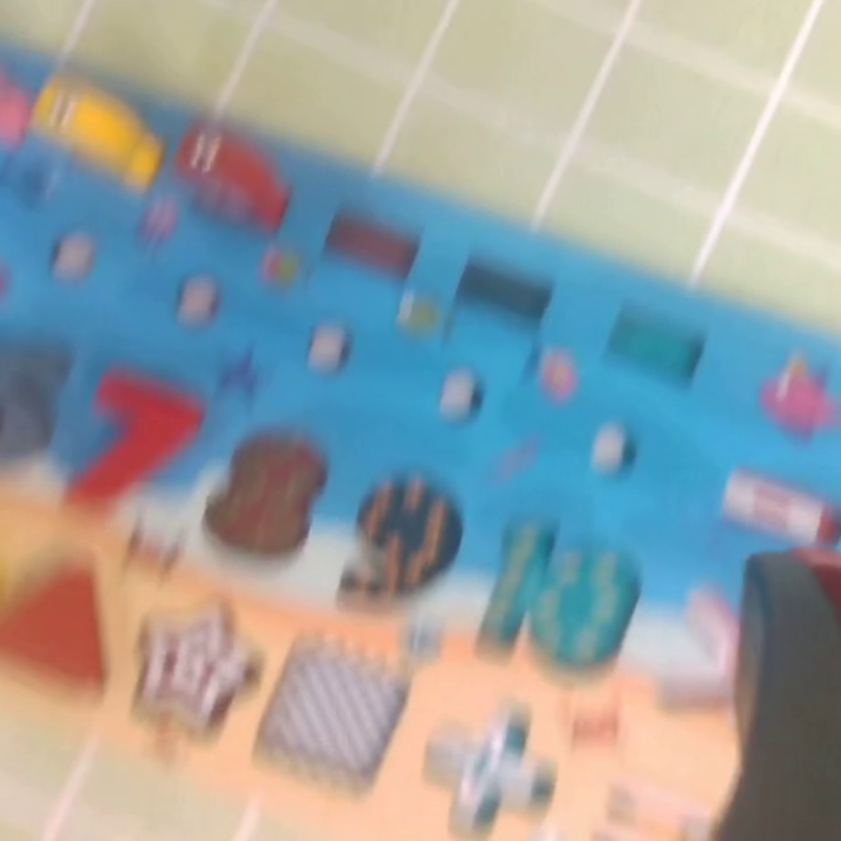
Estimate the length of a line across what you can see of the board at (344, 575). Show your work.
Actual span ≈ 17.6 cm
Edge pixels: (264, 798), (476, 211)
Span in the image = √((476 - 264)² + (798 - 211)²) = 624 px
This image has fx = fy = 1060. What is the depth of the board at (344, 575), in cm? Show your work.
Distance from the camera = focal length · actual span / span in the image = 1060 · 17.6 / 624 = 29.9 cm
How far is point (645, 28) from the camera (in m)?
0.315
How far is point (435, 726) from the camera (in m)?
0.296
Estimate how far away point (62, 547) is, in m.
0.299
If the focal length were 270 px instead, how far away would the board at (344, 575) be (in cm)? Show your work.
Distance from the camera = focal length · actual span / span in the image = 270 · 17.6 / 624 = 7.6 cm
